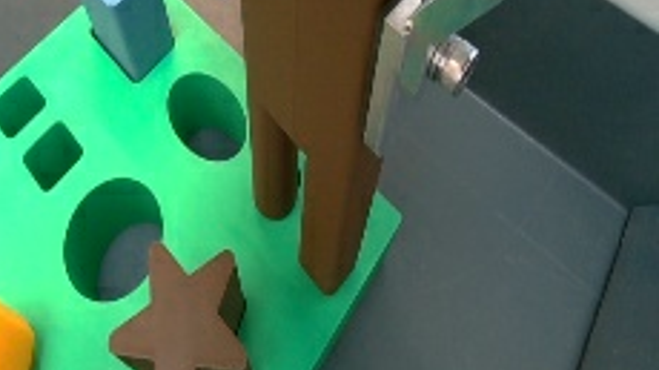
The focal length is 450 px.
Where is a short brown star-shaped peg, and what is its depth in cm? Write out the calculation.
Position in the image: (184, 334)
Opposite edges: (116, 352), (235, 335)
Span in the image = sqrt((235 - 116)^2 + (352 - 335)^2) = 120 px
True span ≈ 4.5 cm
Depth = focal length * true span / span in the image = 450 * 4.5 / 120 = 16.9 cm
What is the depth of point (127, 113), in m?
0.269
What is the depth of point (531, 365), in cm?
25.9
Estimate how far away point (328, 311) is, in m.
0.224
